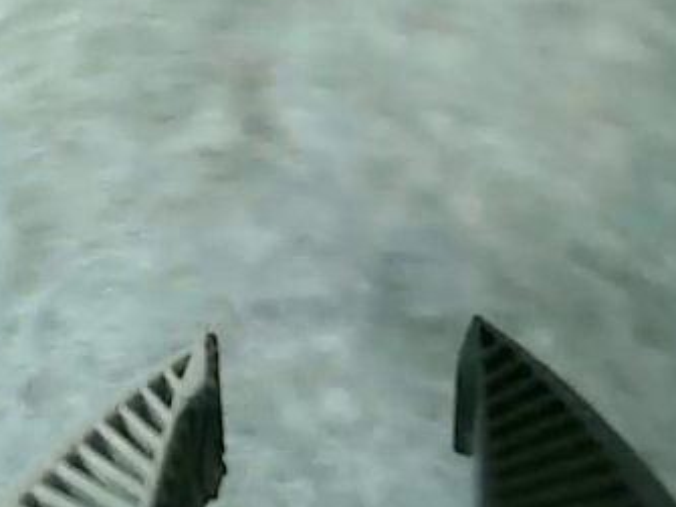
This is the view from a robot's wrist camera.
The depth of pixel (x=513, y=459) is 10.1 cm.
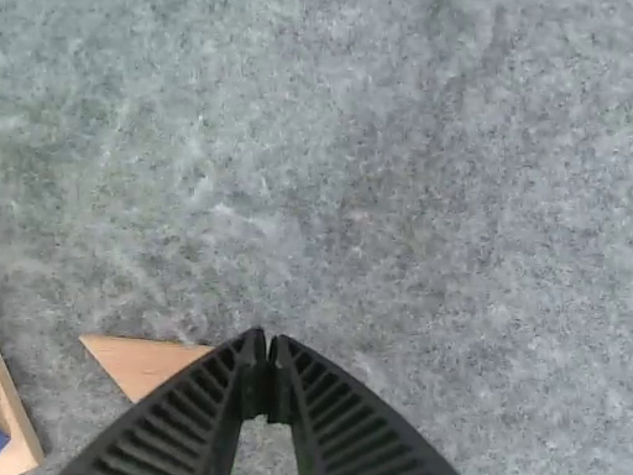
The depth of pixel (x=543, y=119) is 22.8 cm.
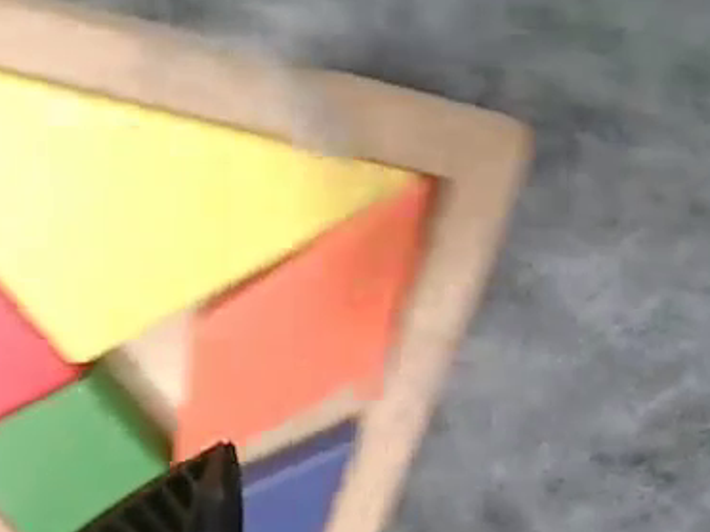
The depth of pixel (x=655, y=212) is 15.4 cm.
